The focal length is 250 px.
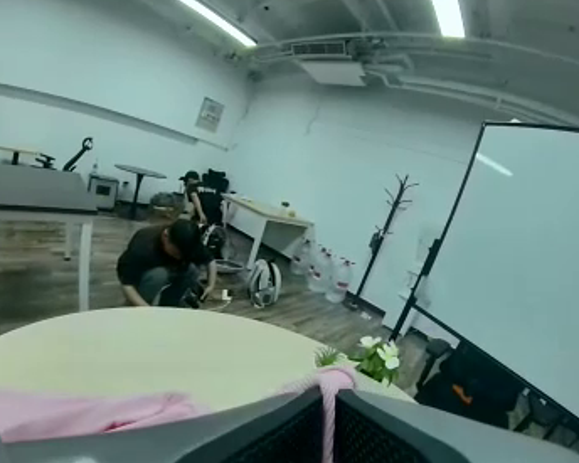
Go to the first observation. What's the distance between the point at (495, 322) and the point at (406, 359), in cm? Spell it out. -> One hundred sixty-seven centimetres
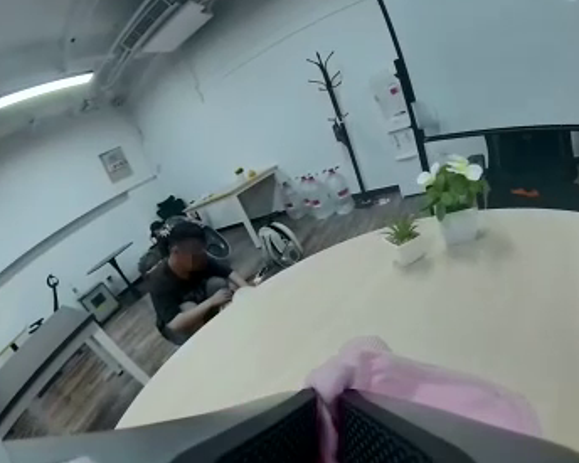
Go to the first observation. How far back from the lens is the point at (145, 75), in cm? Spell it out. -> Three hundred fifty-eight centimetres
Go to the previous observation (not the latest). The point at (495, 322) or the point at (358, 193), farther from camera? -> The point at (358, 193)
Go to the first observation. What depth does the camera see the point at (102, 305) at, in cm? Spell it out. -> One hundred sixty centimetres
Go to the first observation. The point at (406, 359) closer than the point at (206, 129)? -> Yep
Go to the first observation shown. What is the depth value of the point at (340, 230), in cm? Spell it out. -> Three hundred thirty-four centimetres
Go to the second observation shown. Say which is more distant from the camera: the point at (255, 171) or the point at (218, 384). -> The point at (255, 171)
